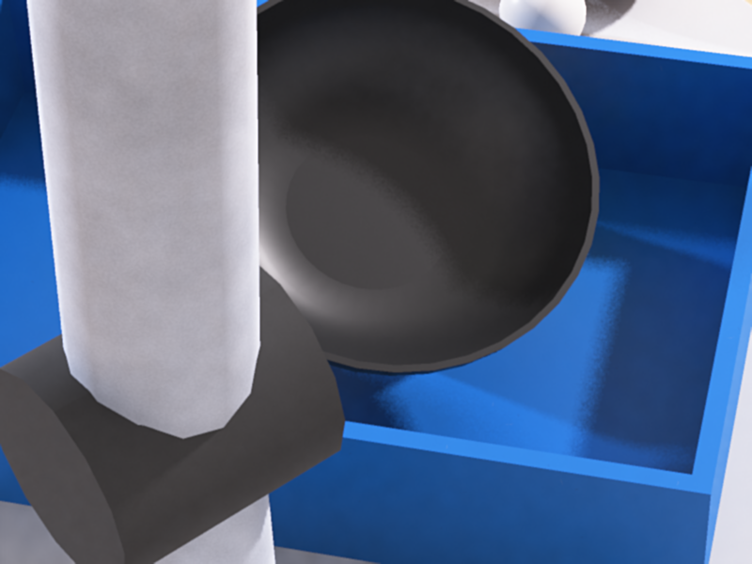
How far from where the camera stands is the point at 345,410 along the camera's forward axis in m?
1.07

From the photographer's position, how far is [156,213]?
70.4cm

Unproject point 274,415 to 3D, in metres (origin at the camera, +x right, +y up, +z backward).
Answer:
(-0.033, -0.043, -0.799)

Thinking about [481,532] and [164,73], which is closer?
[164,73]

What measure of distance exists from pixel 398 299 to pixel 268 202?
0.227ft

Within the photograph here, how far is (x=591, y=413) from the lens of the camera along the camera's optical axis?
3.498 ft

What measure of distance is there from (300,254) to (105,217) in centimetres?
34.5

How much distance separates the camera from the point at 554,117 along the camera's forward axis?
1062mm

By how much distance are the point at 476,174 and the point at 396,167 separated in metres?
0.04

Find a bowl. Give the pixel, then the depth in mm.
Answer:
(416, 179), 1074 mm

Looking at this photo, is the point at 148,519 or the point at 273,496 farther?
the point at 273,496

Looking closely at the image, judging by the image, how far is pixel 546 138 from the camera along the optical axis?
1.07 m

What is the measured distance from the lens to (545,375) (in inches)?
42.63

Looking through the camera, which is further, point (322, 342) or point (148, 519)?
point (322, 342)

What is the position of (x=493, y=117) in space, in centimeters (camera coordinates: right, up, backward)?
(5.1, 7.1, -107.8)

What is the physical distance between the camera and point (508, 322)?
1029 millimetres

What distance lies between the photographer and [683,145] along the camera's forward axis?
1.16 meters

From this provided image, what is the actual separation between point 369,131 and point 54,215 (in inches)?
14.29
